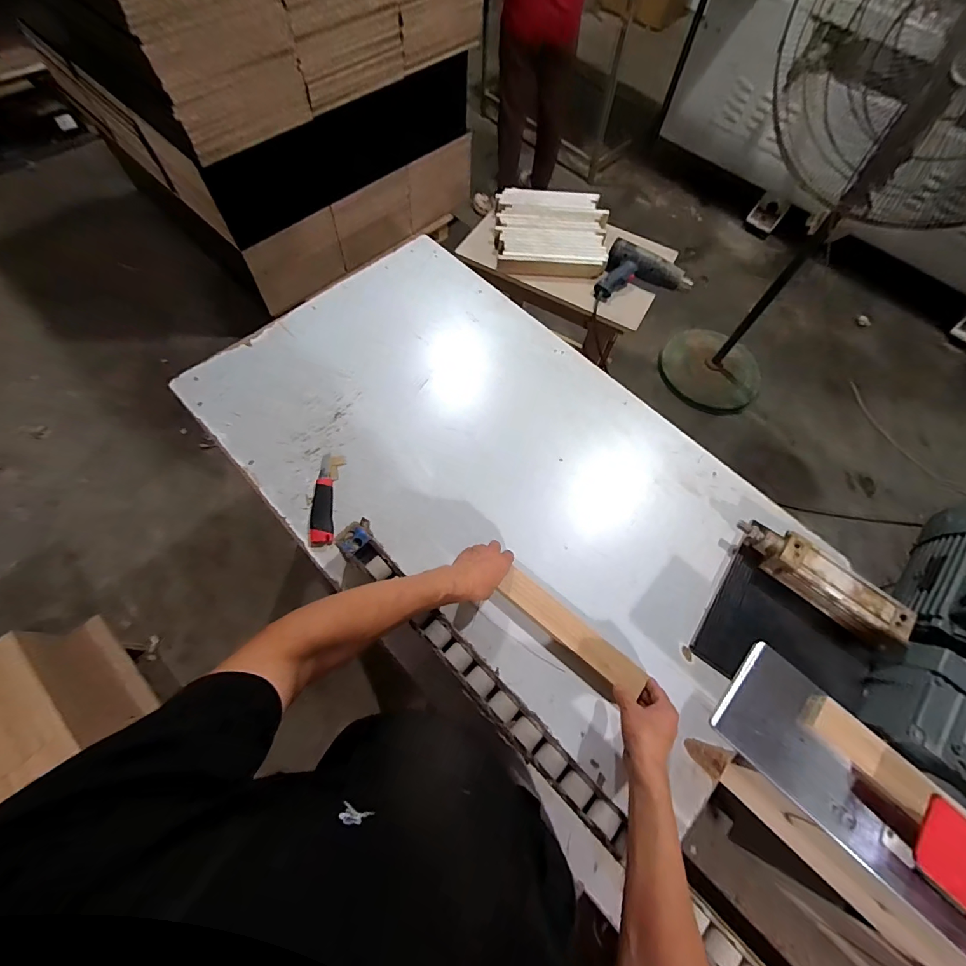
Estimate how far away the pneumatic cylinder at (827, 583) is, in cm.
70.2
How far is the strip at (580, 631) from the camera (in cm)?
67.0
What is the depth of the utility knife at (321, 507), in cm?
76.0
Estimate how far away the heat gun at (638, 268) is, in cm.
117.4
